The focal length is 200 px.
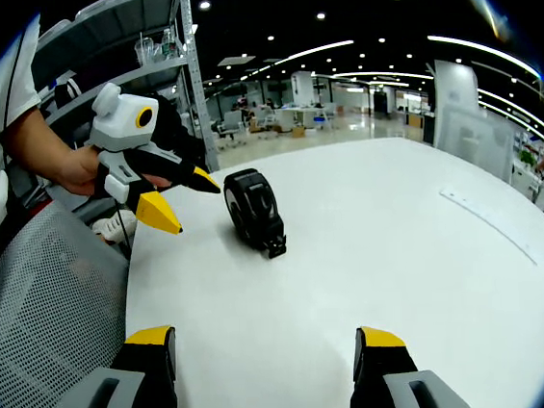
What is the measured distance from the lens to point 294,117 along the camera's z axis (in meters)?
4.634

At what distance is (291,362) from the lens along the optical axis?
12.2 cm

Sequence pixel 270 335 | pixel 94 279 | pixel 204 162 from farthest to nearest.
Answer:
pixel 204 162
pixel 94 279
pixel 270 335

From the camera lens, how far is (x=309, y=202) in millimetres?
339

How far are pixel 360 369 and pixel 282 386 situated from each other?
0.250ft

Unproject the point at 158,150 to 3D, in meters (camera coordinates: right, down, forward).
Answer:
(-0.149, -0.075, 0.235)

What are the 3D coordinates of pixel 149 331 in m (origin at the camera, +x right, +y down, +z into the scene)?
(-0.070, 0.070, 0.083)

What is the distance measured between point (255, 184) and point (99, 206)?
1167 mm

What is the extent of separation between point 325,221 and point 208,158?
2.846ft

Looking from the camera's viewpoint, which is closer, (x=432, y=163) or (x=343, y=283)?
(x=343, y=283)

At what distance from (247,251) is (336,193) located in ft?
0.644

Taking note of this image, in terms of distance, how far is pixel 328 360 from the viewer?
4.66 inches

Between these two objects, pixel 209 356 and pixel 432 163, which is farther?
pixel 432 163

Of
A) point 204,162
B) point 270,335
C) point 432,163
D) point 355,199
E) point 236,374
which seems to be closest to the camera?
point 236,374

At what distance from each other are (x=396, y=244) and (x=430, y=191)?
0.214 m

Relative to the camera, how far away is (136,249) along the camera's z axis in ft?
0.933

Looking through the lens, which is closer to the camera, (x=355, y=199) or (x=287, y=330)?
(x=287, y=330)

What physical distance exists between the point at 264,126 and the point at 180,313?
5.292 meters

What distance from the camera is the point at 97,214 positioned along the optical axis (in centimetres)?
87.4

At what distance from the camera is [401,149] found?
0.598 m

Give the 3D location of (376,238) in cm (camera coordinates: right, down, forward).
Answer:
(13.6, 4.1, 23.7)

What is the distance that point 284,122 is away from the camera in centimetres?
473.2

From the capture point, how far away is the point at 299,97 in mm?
5315
